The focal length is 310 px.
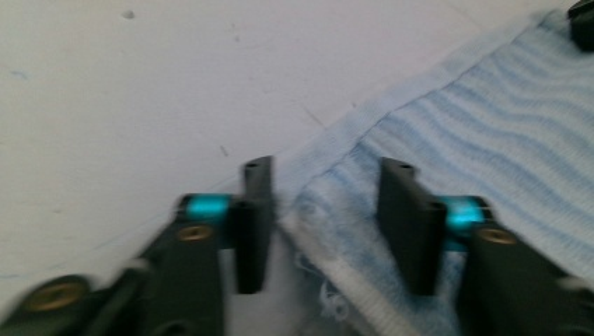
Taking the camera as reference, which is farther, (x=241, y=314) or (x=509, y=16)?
(x=509, y=16)

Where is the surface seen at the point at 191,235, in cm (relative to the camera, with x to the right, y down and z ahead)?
(-2.3, 1.5, 6.6)

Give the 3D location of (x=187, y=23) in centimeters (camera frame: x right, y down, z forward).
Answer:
(-6.0, -7.8, 16.4)

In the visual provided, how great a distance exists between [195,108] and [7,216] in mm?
75

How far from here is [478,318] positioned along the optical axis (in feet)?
0.205

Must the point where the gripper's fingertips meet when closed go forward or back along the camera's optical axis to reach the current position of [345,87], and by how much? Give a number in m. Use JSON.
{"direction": "forward", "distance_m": 0.039}

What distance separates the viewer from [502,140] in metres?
0.146

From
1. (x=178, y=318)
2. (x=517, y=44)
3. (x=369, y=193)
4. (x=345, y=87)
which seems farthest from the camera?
(x=517, y=44)

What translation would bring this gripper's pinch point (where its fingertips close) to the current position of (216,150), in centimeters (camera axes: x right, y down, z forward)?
(-4.2, -1.5, 1.0)

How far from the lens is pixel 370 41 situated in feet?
0.575

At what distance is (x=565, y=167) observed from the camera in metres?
0.142

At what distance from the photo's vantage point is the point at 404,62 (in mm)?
169

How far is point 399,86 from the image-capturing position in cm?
15.8

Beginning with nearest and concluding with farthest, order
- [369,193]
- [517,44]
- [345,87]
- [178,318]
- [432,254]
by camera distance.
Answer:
1. [178,318]
2. [432,254]
3. [369,193]
4. [345,87]
5. [517,44]

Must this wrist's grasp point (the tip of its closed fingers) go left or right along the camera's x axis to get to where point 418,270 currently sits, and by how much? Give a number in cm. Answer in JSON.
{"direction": "right", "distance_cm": 2.0}

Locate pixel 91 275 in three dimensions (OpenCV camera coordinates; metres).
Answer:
(-0.064, 0.033, 0.094)

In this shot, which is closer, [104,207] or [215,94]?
[104,207]

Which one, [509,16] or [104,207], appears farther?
[509,16]

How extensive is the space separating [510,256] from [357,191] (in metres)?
0.047

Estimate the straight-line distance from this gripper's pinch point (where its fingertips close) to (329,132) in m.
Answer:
0.033

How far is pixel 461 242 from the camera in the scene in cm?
7.1

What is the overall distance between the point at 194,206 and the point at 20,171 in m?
0.083

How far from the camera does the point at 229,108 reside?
0.446 feet

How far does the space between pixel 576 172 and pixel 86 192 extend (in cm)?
20.9

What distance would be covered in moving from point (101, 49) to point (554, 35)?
27.6 centimetres

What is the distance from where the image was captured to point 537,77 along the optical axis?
0.177 meters

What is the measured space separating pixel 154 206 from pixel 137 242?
1.4 centimetres
